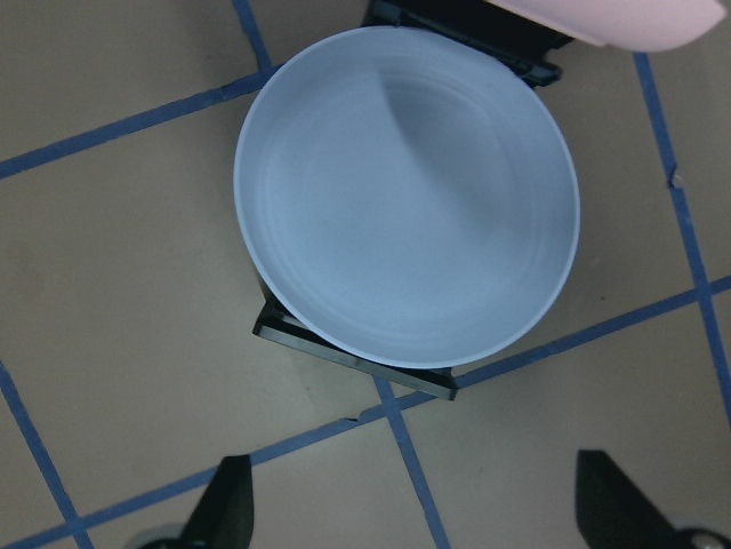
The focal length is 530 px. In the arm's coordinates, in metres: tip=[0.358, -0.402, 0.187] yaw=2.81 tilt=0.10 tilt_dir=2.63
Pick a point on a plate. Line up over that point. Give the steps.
Plate: pixel (407, 193)
Spot straight below the gripper: (365, 346)
Offset right in the picture ≈ 0.031 m
Offset up in the picture ≈ 0.087 m
Picture right, in the arm's axes = (cos(yaw), sin(yaw)) = (cos(2.81), sin(2.81)) = (-0.946, 0.326)
Picture up, in the arm's axes = (-sin(yaw), cos(yaw)) = (-0.326, -0.946)
Move = offset right × picture right + offset up × picture up = 0.031 × (-0.946, 0.326) + 0.087 × (-0.326, -0.946) = (-0.058, -0.072) m
Goal = tip + move = (0.358, -0.402) + (-0.058, -0.072) = (0.300, -0.474) m
Length of the move = √((-0.058)² + (-0.072)²) = 0.092 m
Lined up before moving (within 0.02 m)? 0.092 ≥ 0.02, so no
